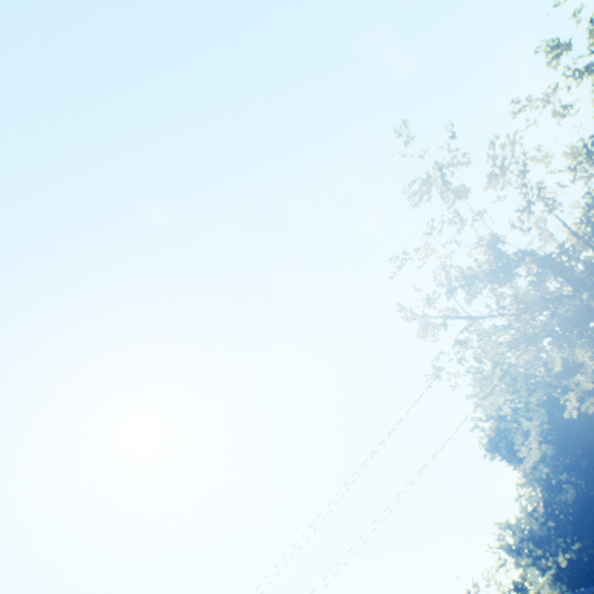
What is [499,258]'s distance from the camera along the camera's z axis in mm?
17298

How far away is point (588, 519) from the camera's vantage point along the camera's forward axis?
32.5 m

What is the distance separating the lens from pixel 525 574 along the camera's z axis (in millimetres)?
55750

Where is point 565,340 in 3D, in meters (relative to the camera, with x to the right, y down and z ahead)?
(10.03, 1.65, 17.29)

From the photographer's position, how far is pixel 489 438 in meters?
44.6

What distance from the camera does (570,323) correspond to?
58.2ft

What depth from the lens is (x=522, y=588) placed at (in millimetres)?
54730

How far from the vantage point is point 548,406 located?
120 feet

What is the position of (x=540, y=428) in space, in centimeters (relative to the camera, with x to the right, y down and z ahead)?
(1835, 992, 3447)

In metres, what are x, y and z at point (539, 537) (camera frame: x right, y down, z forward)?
(18.34, 18.28, 33.99)

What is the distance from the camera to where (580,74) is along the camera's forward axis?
1585 cm

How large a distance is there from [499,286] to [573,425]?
22.7 meters

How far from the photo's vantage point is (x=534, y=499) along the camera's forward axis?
3700 cm
